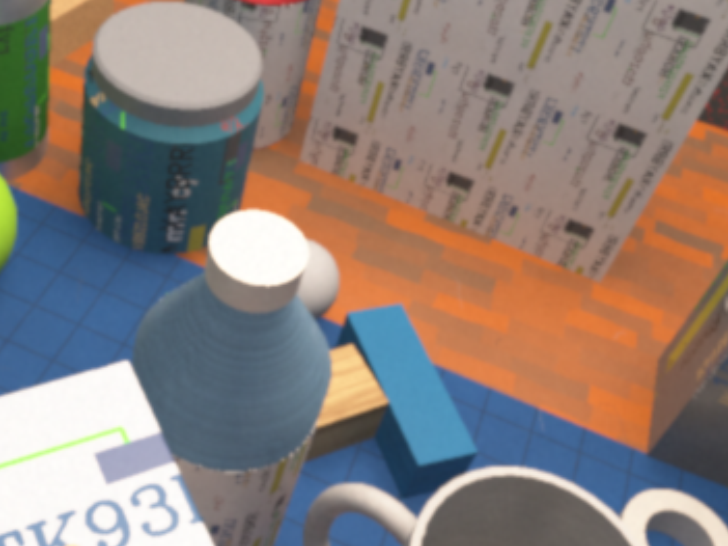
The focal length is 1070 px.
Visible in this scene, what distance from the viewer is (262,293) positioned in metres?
0.314

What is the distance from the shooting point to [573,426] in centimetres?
53.7

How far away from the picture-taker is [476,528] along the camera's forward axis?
399mm

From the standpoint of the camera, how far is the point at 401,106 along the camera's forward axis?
1.869 ft

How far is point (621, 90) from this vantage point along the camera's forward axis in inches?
20.55

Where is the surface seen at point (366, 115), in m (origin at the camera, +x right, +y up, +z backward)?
(0.001, 0.086, -0.581)

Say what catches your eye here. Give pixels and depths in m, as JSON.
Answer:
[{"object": "box", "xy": [532, 30], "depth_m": 0.515}]

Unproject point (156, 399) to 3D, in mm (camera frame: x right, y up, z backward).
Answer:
(-66, -41, -340)

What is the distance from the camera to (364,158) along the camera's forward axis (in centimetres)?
60.2

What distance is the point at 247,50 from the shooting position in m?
0.508

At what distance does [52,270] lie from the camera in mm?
524
